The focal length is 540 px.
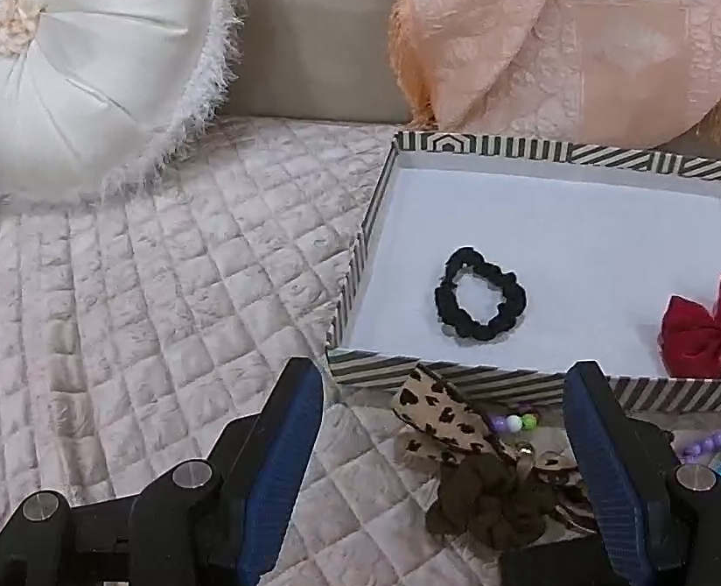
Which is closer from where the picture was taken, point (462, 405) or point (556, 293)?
point (462, 405)

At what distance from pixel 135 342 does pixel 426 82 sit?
34.2 cm

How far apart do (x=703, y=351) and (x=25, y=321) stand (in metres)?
0.493

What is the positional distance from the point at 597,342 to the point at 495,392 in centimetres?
8.4

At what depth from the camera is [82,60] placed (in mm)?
400

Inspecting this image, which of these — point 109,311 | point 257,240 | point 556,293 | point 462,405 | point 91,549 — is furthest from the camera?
point 257,240

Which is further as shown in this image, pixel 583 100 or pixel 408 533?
pixel 583 100

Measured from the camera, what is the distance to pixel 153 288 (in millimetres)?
396

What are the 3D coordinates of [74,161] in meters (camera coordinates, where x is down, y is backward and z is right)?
(-0.112, -0.436, -0.265)

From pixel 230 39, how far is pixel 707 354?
45.1 cm

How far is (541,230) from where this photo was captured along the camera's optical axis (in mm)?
388

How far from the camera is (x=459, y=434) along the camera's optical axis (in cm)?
25.3

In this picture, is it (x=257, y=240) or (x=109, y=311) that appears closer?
(x=109, y=311)

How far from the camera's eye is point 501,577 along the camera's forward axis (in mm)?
222

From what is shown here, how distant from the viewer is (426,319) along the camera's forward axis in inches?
13.55

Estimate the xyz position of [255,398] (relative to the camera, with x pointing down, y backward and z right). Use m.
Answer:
(0.065, -0.325, -0.066)

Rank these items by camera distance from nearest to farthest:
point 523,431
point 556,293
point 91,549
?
1. point 91,549
2. point 523,431
3. point 556,293

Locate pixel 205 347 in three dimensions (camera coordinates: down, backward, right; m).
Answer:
(0.038, -0.357, -0.106)

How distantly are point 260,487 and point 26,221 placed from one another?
0.524 meters

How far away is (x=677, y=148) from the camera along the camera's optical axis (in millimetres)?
433

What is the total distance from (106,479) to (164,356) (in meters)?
0.097

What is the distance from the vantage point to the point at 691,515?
0.064 m

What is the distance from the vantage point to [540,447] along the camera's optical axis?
0.280 meters
